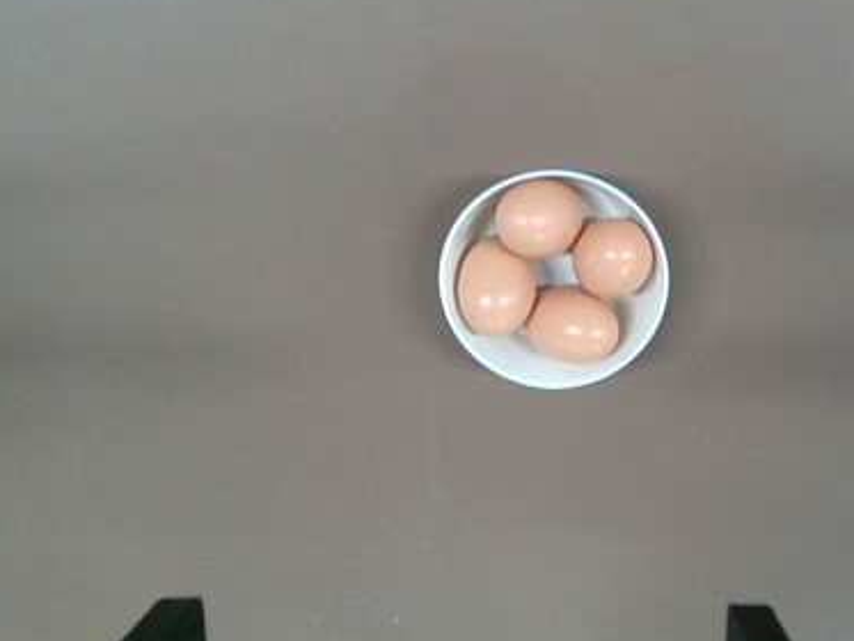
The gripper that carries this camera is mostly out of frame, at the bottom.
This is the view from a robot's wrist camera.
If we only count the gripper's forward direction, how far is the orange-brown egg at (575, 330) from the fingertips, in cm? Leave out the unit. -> 30
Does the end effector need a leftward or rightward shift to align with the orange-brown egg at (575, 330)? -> right
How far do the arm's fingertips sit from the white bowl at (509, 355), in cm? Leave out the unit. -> 33
